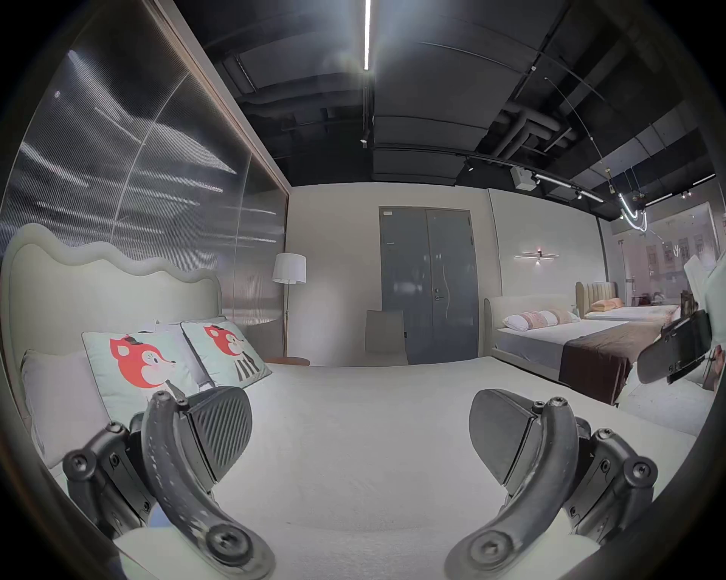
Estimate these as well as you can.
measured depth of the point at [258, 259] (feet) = 7.3
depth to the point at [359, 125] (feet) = 9.2
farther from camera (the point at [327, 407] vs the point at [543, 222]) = point at [543, 222]
